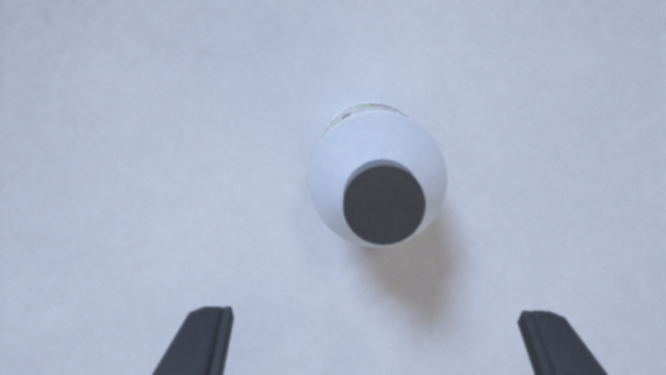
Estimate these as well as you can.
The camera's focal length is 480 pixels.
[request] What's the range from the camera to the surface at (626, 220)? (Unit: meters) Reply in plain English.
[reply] Roughly 0.306 m from the viewpoint.
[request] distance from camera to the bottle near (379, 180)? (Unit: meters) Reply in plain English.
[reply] Roughly 0.172 m.
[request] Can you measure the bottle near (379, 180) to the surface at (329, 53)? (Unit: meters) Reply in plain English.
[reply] About 0.142 m apart.
